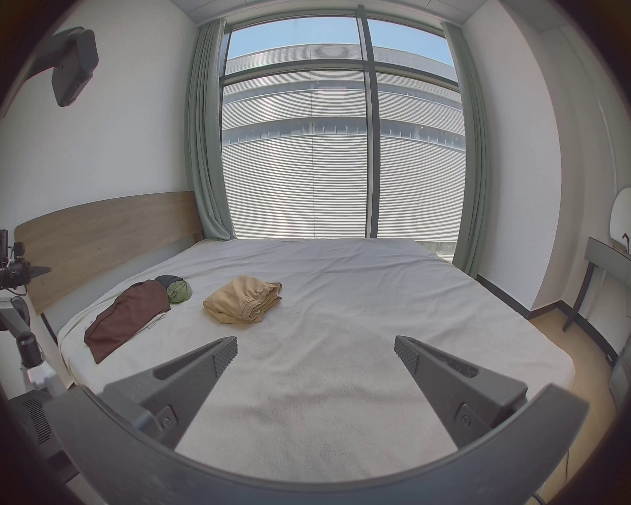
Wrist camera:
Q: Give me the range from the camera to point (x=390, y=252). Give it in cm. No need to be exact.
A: 107 cm.
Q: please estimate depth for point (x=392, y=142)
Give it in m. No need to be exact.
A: 1.23 m.
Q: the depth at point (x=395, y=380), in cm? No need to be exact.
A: 29 cm.
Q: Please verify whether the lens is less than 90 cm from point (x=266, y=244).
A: No.
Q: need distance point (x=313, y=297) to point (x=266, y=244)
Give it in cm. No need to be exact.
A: 81 cm.
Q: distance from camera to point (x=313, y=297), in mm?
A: 617 mm.
